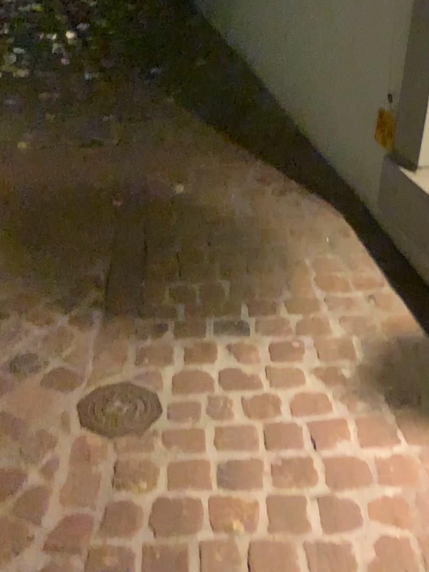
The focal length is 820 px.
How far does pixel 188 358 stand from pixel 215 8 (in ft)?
10.2

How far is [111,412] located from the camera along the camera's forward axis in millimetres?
1915

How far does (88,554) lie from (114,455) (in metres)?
0.27

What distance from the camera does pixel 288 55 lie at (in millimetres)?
3530

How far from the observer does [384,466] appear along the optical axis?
1773 millimetres

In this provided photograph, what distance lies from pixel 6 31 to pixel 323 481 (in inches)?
138

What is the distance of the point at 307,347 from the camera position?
7.05ft

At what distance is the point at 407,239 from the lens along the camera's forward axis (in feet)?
8.34

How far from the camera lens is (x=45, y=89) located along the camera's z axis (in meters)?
3.74

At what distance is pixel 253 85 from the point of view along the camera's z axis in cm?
391

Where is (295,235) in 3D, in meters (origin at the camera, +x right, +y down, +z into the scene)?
(0.26, -0.16, 2.64)

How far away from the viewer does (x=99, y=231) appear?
2.63 meters

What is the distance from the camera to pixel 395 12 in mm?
2534

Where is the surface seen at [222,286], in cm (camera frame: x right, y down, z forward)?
(2, 0, 239)

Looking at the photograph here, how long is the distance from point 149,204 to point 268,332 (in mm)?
823

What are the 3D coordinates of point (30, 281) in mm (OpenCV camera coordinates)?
(-521, -12, 2345)

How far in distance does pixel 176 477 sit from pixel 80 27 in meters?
3.47
